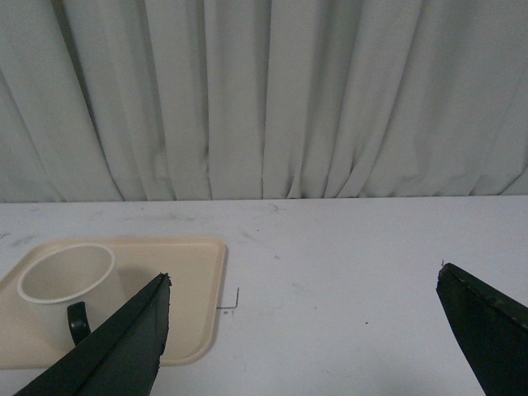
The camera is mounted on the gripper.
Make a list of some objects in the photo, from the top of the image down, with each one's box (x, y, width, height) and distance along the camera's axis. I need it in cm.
1. white curtain: [0, 0, 528, 202]; 53.3 cm
2. beige tray: [0, 238, 226, 131]; 49.1 cm
3. white mug: [17, 243, 109, 108]; 41.2 cm

